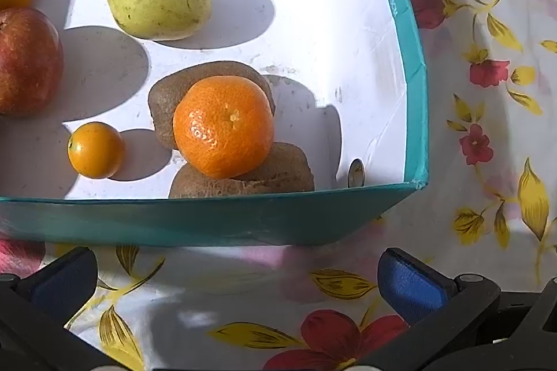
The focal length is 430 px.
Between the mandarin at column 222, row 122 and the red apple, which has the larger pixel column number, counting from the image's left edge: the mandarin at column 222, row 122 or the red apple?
the mandarin
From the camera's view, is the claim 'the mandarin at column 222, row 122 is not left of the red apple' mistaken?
no
